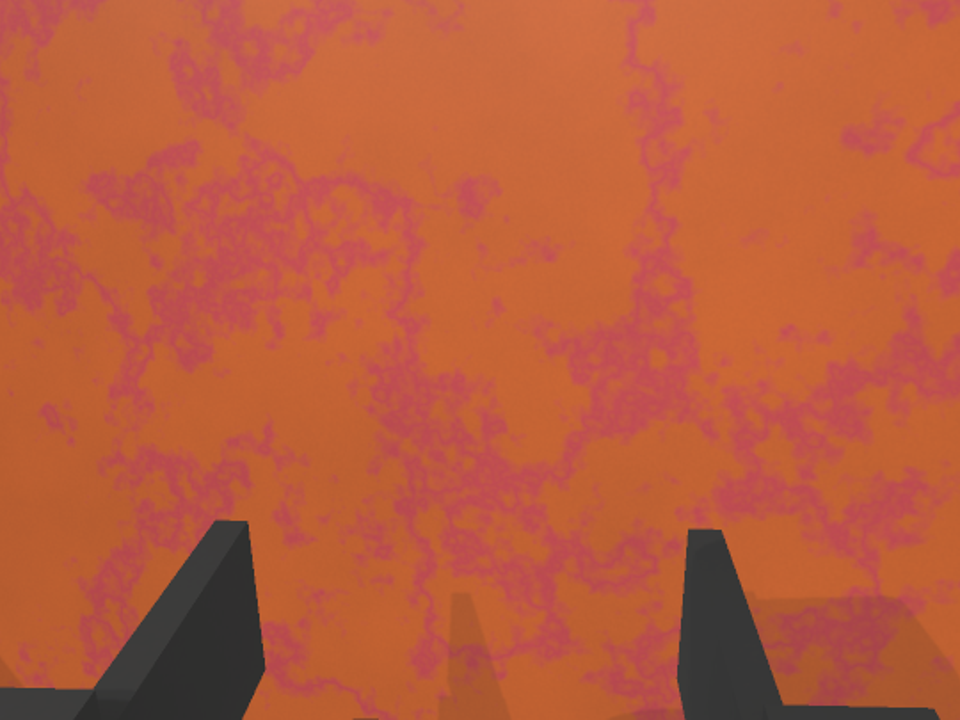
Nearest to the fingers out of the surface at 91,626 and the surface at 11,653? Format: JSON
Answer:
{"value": "surface at 91,626"}
